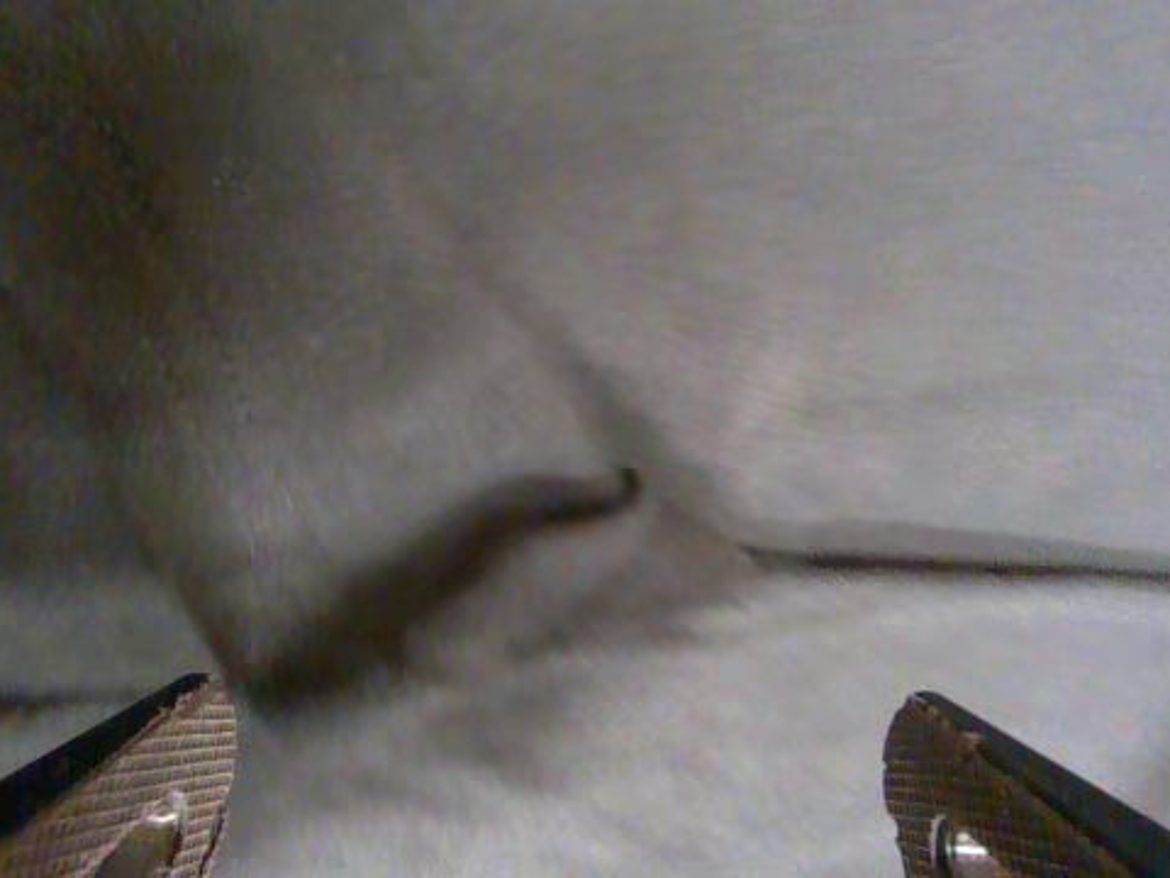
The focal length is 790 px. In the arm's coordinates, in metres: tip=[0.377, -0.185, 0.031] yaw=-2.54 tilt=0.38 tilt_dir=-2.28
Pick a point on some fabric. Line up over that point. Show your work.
Fabric: pixel (279, 279)
Spot straight below the gripper: (471, 563)
Error right in the image: about -0.025 m
Error up in the image: about 0.047 m
Image right, in the arm's axes = (cos(yaw), sin(yaw)) = (cos(-2.54), sin(-2.54)) = (-0.824, -0.566)
Image up, in the arm's axes = (-sin(yaw), cos(yaw)) = (0.566, -0.824)
Move = error right * image right + error up * image up = -0.025 * (-0.824, -0.566) + 0.047 * (0.566, -0.824) = (0.047, -0.025) m
New position = tip + move = (0.377, -0.185) + (0.047, -0.025) = (0.424, -0.210) m
Length of the move = sqrt(0.047^2 + (-0.025)^2) = 0.053 m
Lined up already (within 0.02 m)? 0.053 >= 0.02, so no
